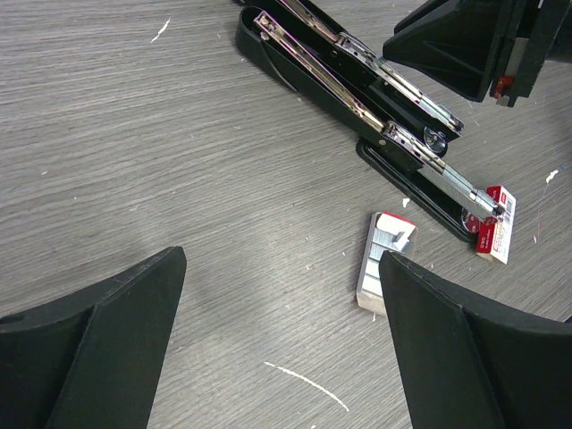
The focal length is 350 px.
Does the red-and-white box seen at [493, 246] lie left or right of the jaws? right
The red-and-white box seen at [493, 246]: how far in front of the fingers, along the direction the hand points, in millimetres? 102
